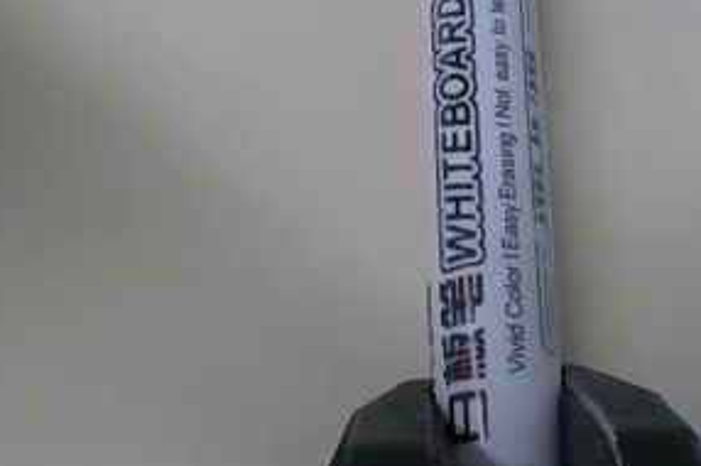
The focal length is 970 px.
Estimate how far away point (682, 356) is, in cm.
11.5
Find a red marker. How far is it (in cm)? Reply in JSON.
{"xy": [491, 214], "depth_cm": 9.6}
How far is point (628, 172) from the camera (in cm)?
12.1
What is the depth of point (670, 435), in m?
0.078
